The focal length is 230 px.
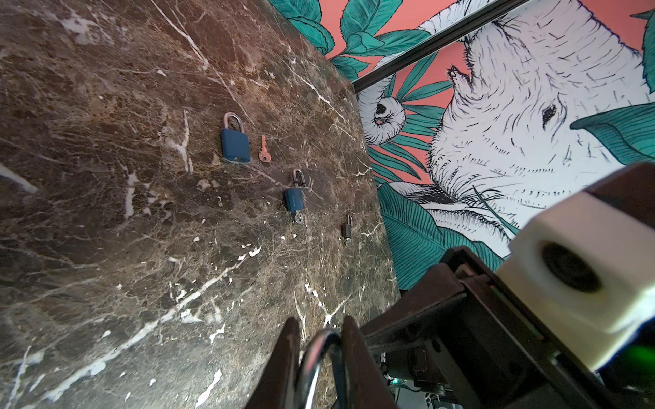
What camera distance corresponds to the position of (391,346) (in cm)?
14.8

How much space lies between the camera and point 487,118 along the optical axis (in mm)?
679

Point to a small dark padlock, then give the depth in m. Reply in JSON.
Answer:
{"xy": [346, 230], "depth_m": 0.514}

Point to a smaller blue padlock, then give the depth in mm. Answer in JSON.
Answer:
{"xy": [294, 198], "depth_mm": 378}

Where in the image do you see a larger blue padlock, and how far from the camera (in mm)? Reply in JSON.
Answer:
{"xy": [234, 143], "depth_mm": 302}

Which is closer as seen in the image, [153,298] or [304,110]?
[153,298]

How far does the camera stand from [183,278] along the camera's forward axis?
227 millimetres

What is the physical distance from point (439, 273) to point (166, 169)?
0.852 feet

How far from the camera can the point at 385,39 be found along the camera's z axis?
706mm

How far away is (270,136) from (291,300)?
246 mm

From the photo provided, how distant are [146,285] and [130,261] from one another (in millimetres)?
23

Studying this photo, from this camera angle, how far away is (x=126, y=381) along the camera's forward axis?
17.7 cm

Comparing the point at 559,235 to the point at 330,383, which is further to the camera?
the point at 330,383

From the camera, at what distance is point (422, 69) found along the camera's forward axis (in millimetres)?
777

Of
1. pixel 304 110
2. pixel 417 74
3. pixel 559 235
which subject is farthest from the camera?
pixel 417 74

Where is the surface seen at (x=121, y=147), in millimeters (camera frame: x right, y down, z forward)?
(-180, -42, 208)

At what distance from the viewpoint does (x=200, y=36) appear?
1.013 feet

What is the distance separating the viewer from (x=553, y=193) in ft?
1.97

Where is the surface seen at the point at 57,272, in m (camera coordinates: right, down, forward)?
(-0.184, 0.050, 0.161)

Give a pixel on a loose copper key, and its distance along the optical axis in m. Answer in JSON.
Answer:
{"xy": [263, 153], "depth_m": 0.358}

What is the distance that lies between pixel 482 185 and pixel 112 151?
32.35 inches
